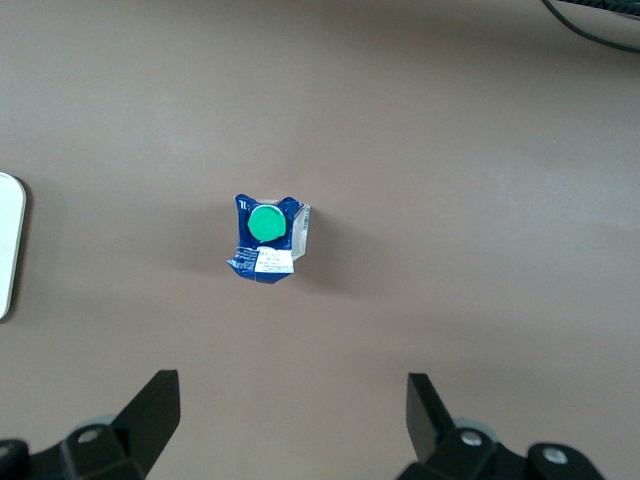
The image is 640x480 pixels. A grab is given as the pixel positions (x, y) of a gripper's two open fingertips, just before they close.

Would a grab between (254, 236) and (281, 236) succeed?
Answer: No

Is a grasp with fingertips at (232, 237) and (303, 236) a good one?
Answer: Yes

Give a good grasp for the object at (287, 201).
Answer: [[232, 236], [306, 241]]

